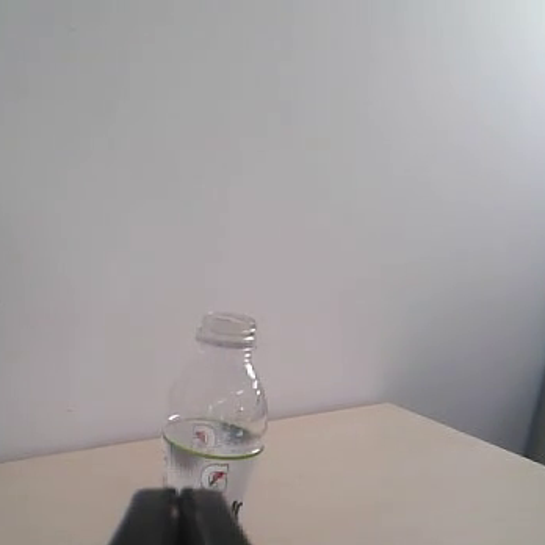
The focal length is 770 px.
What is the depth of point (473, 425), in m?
1.317
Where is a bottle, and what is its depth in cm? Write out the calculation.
Pixel: (216, 423)
Opposite edges: (169, 404), (266, 420)
Size in pixels = √((266 − 169)² + (420 − 404)²) = 98 px
Physical size ≈ 6.8 cm
Distance from the camera = focal length × physical size / size in pixels = 770 × 6.8 / 98 = 53.4 cm
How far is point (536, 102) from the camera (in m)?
1.073
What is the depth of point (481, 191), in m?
1.070
